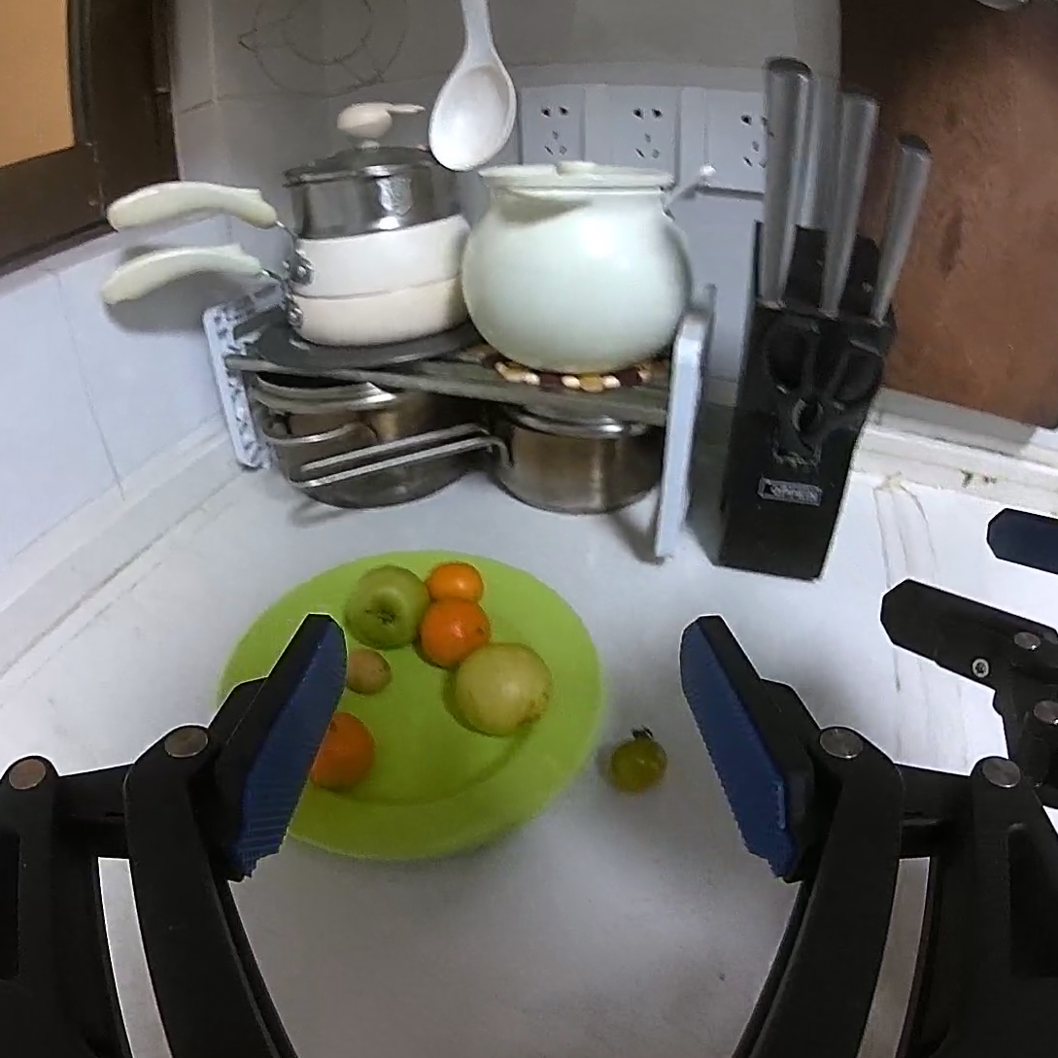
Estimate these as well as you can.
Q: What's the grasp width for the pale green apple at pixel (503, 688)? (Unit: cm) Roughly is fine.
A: 5 cm, roughly.
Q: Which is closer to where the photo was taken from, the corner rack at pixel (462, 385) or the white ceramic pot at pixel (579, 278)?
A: the white ceramic pot
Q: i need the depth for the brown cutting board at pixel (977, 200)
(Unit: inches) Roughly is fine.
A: Somewhere near 13 in.
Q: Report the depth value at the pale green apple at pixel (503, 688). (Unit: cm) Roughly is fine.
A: Approximately 28 cm.
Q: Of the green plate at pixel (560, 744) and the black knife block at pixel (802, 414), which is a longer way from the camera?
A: The black knife block is the more distant one.
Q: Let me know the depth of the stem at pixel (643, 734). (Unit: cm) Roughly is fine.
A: Roughly 27 cm.
